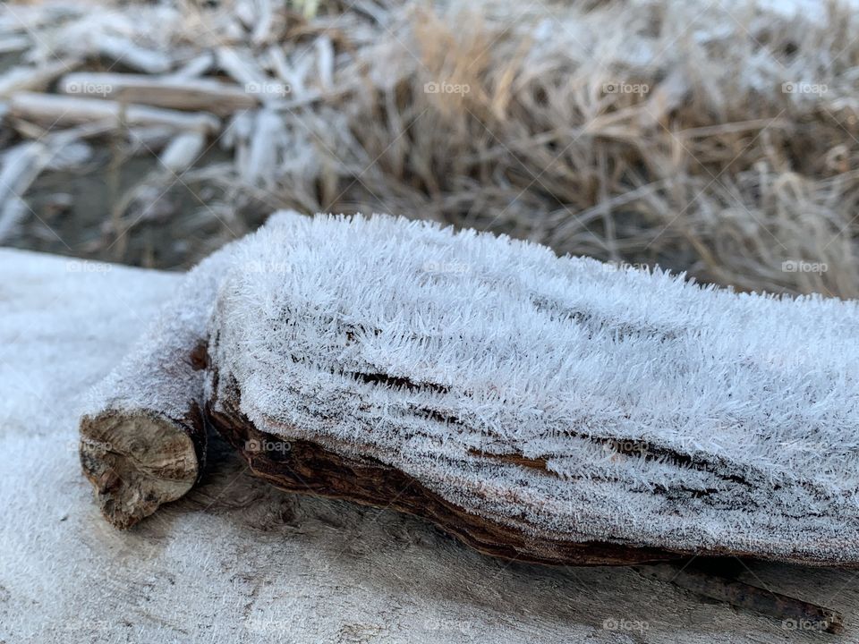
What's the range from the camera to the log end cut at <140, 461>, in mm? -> 422 millimeters.
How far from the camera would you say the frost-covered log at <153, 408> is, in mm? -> 415 millimeters.
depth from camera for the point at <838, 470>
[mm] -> 371 millimeters.
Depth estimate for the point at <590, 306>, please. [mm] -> 412 millimeters.
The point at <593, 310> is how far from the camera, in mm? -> 411 millimeters.
